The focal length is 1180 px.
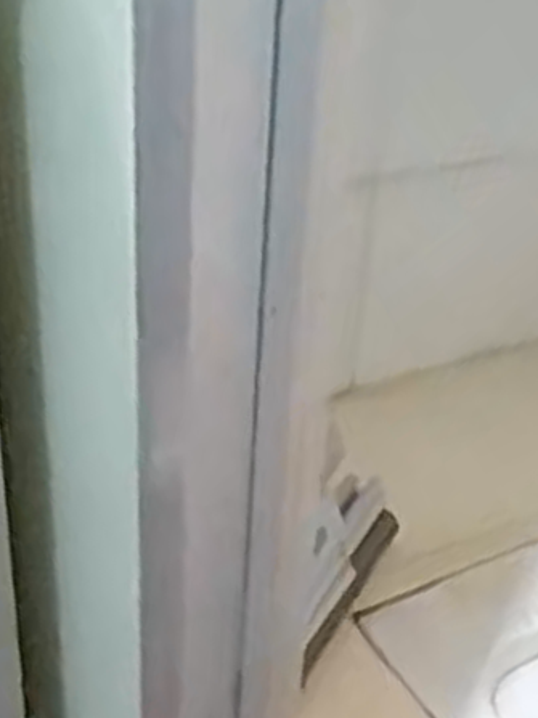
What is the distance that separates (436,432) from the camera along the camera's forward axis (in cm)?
152.4

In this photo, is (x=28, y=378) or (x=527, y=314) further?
(x=527, y=314)

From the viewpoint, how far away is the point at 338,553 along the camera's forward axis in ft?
3.754

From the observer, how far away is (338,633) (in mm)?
1157

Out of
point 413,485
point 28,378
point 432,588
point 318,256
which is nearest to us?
point 28,378

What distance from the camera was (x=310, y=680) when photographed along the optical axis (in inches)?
44.42

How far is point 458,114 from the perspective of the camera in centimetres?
134.3

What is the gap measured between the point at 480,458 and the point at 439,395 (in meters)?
0.102

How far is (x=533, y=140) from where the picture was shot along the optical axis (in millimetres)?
1407

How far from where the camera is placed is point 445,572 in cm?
124.7

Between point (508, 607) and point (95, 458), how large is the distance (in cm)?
45.2

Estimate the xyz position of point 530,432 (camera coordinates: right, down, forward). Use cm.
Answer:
(34.8, 9.8, 155.0)

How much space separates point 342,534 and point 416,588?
12.7cm

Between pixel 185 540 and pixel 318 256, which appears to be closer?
pixel 185 540

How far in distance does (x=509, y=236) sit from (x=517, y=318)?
0.393 feet

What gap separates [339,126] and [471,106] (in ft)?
0.578

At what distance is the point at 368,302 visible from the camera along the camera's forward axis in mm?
1446

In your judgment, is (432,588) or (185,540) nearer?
(185,540)

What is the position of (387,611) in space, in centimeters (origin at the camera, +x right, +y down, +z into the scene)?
(12.1, 25.8, 119.4)

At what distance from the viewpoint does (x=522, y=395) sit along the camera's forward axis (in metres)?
1.542

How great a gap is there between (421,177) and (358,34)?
0.226 m

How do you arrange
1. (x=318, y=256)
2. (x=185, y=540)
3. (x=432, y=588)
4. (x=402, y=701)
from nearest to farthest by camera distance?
(x=185, y=540) → (x=402, y=701) → (x=432, y=588) → (x=318, y=256)

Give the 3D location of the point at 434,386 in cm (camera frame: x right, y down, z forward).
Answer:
(21.5, 3.5, 152.3)
